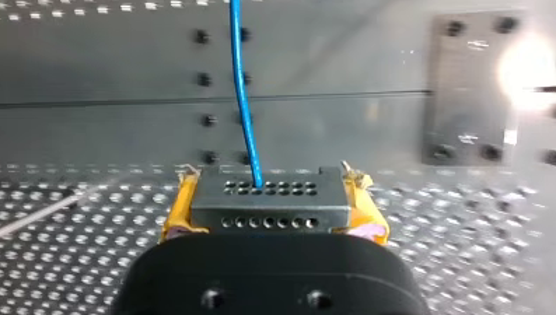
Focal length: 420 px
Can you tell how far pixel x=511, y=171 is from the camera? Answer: Pixel x=511, y=171 sits about 30.6 cm away.
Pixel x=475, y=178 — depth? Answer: Maybe 31.3 cm.
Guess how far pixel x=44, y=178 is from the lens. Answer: About 37.0 cm.
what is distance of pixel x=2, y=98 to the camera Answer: Estimated at 36.4 cm.
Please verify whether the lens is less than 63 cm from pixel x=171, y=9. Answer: Yes.
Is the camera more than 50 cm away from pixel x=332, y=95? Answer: No.
